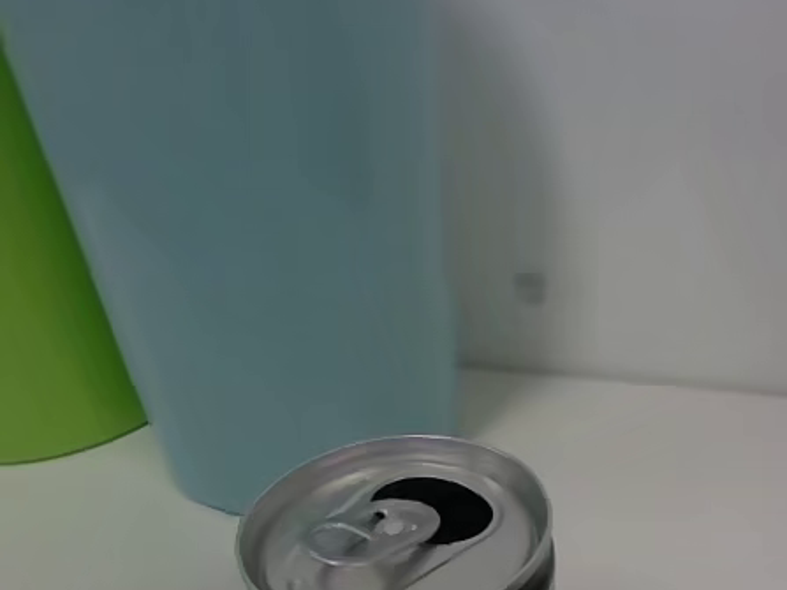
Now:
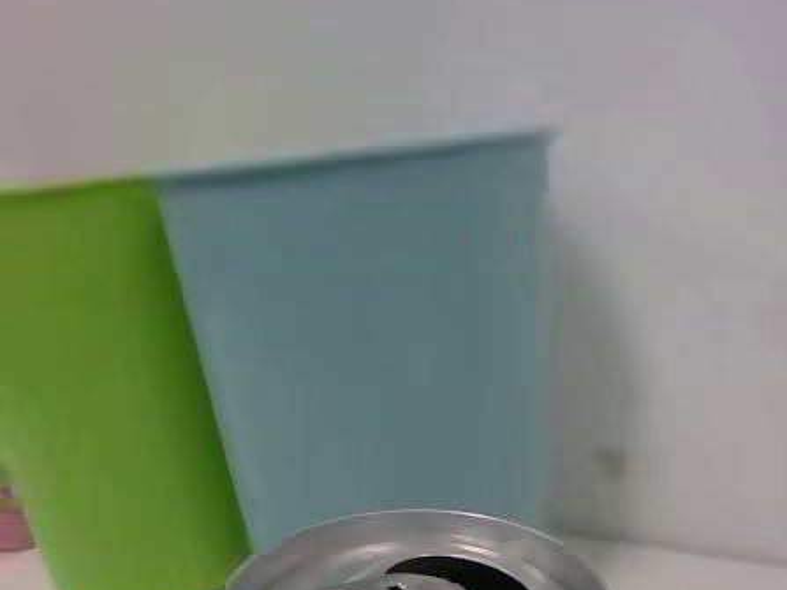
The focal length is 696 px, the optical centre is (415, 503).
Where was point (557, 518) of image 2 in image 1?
[478, 355]
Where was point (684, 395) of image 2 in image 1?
[603, 201]
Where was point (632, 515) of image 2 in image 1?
[554, 345]
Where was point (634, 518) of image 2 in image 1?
[556, 349]
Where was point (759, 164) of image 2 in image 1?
out of view
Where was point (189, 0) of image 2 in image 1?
out of view
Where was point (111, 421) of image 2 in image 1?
out of view
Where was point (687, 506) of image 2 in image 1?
[610, 330]
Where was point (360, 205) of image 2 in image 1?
out of view
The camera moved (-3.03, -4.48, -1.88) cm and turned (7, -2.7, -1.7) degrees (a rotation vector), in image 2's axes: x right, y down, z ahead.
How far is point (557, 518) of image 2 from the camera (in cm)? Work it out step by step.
Same point in image 1: (478, 355)
Lens distortion: small
Without the rotation = (478, 355) rotated by (-7, 2.7, 1.7) degrees = (513, 444)
Disparity in y = 444 - 518 = -74 px
Pixels from centre = 444 - 503 = -59 px
Depth = (focal length * move down - pixels from centre * move ahead) / disparity = (696 * (-4.48) - (-59) * (-1.88)) / (-74) = (-3118.08 - 110.92) / (-74) = -3229 / (-74) = 43.6 cm
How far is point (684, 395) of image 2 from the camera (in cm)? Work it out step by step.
Same point in image 1: (603, 201)
Lens distortion: small
Without the rotation = (603, 201) rotated by (-7, 2.7, 1.7) degrees = (637, 300)
Disparity in y = 300 - 395 = -95 px
Pixels from centre = 300 - 503 = -203 px
Depth = (focal length * move down - pixels from centre * move ahead) / disparity = (696 * (-4.48) - (-203) * (-1.88)) / (-95) = (-3118.08 - 381.64) / (-95) = -3499.72 / (-95) = 36.8 cm
